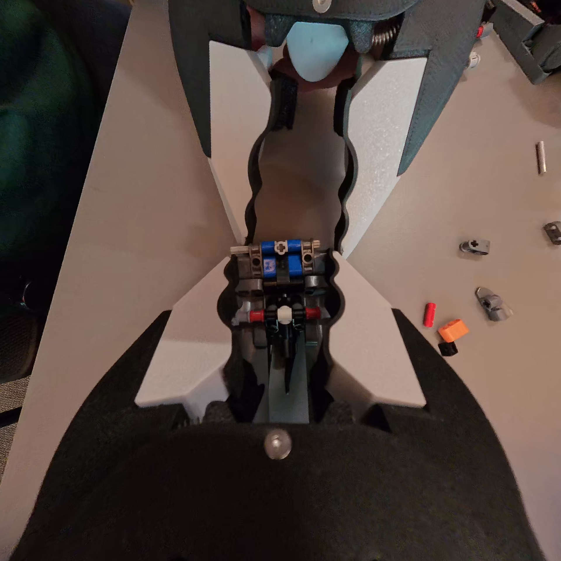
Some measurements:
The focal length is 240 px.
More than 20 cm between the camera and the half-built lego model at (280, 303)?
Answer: no
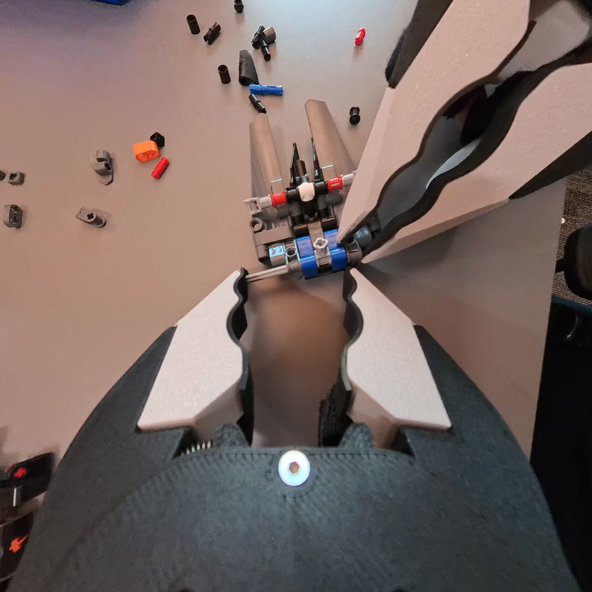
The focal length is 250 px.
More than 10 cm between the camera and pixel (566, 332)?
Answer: yes
